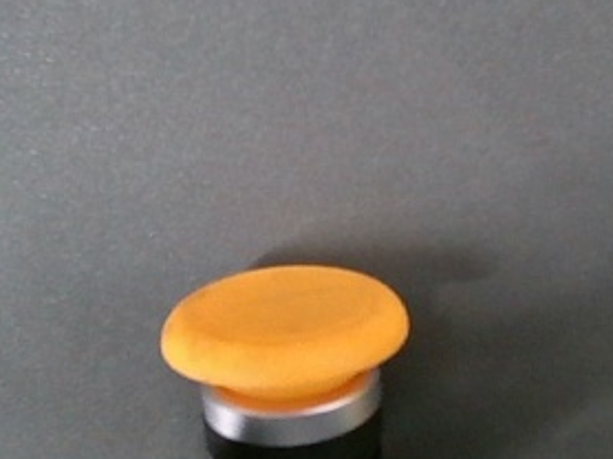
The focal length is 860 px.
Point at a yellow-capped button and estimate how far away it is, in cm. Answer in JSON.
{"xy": [283, 336], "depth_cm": 12.7}
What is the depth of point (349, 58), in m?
0.141
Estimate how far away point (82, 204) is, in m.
0.153
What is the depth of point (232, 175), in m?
0.149
